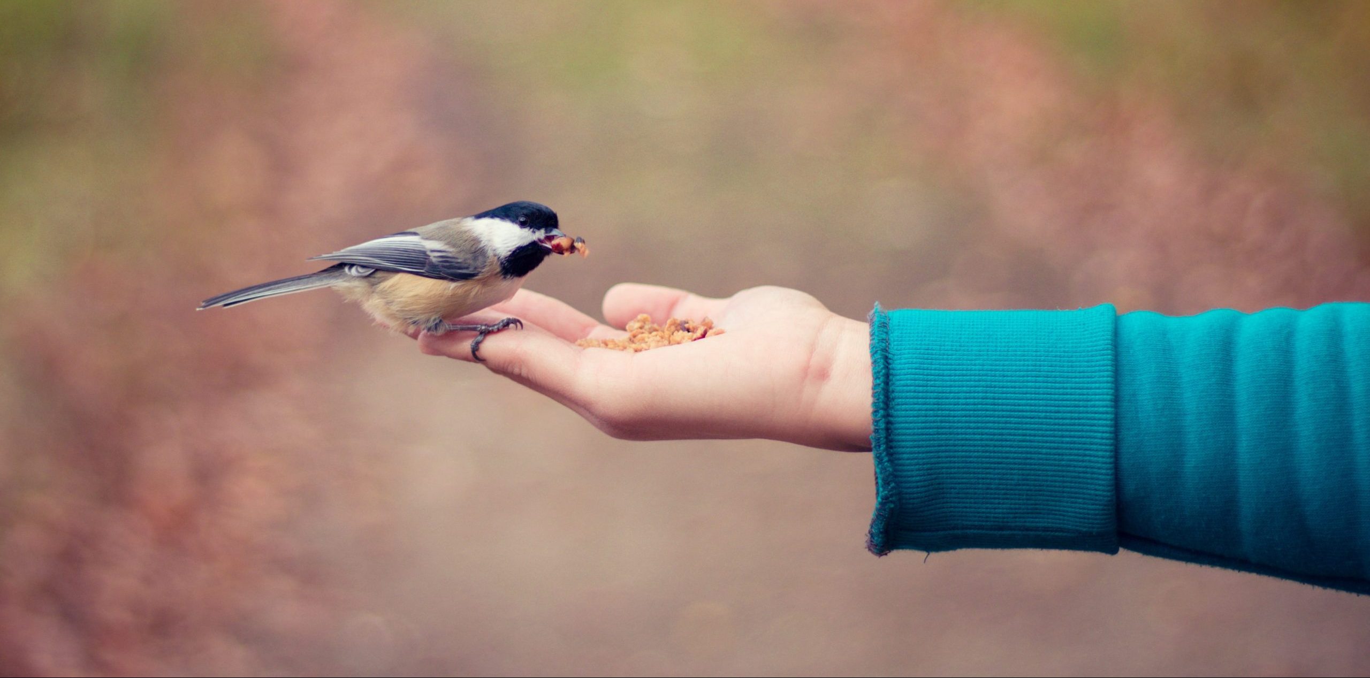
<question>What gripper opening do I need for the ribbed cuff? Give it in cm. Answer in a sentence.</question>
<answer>It measures about 8.4 centimetres.</answer>
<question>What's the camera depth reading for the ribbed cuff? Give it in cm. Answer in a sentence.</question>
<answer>I'd estimate 37.5 centimetres.</answer>
